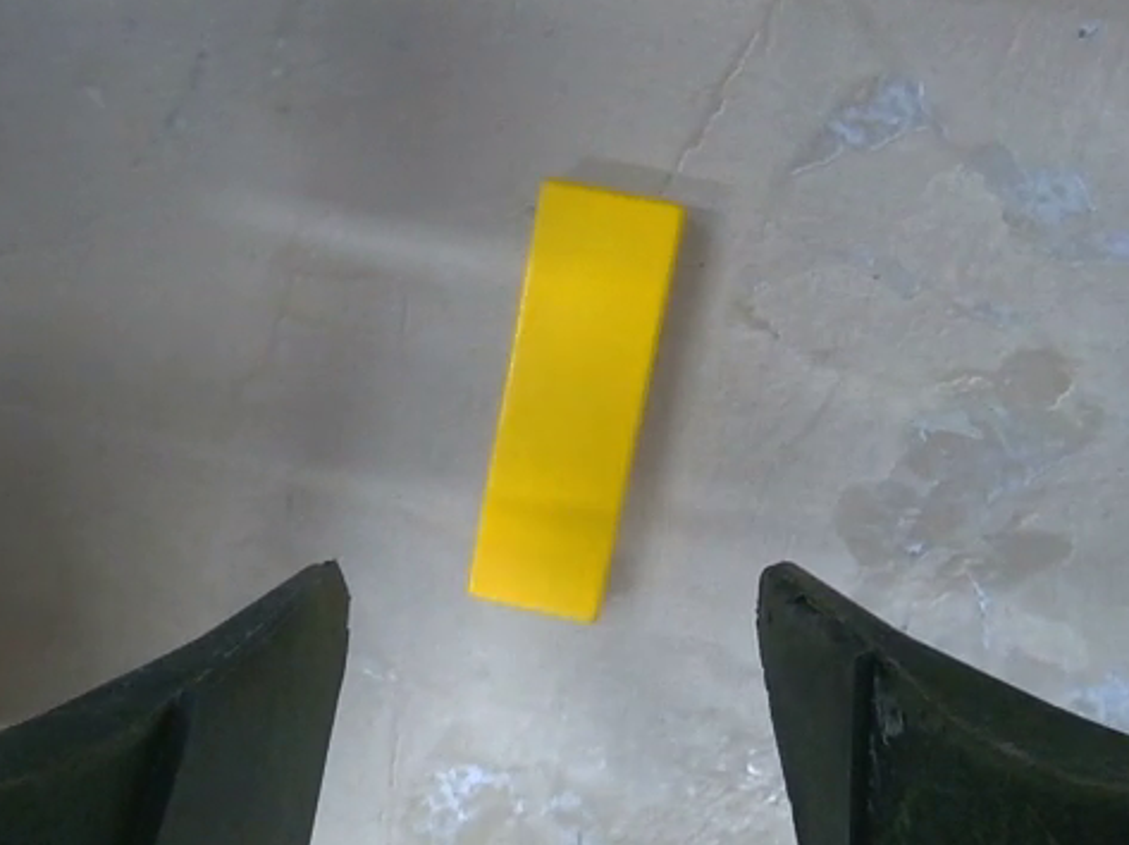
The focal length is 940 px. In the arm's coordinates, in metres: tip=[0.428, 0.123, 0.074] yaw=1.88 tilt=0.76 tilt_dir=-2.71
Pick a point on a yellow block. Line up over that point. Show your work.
Yellow block: at (607, 244)
Where the gripper would land: (571, 535)
Gap right in the picture ≈ 0.008 m
Gap up in the picture ≈ 0.058 m
Picture right, in the arm's axes = (cos(yaw), sin(yaw)) = (cos(1.88), sin(1.88)) = (-0.304, 0.953)
Picture up, in the arm's axes = (-sin(yaw), cos(yaw)) = (-0.953, -0.304)
Move = gap right * picture right + gap up * picture up = 0.008 * (-0.304, 0.953) + 0.058 * (-0.953, -0.304) = (-0.058, -0.010) m
Target = tip + move = (0.428, 0.123) + (-0.058, -0.010) = (0.370, 0.113) m
Length of the move = sqrt((-0.058)^2 + (-0.010)^2) = 0.059 m
Lined up before the move (within 0.02 m)? 0.059 >= 0.02, so no
